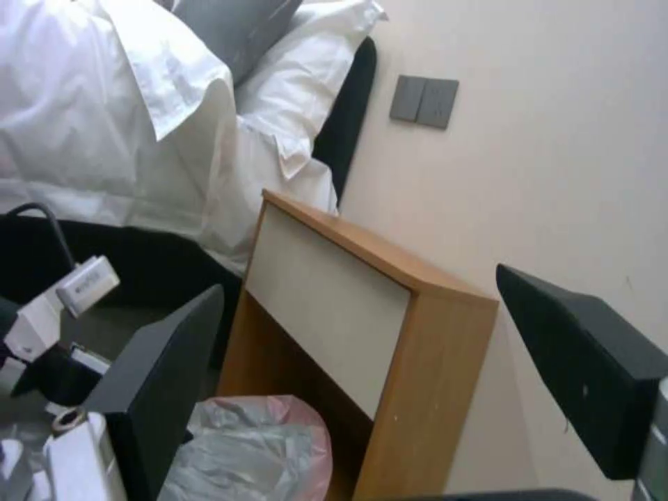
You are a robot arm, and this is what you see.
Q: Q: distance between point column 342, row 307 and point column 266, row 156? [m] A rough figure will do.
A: Approx. 0.38 m
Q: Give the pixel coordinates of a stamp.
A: Can't see any stamp
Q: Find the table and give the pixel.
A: column 327, row 306
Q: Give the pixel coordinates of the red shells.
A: Not in this picture
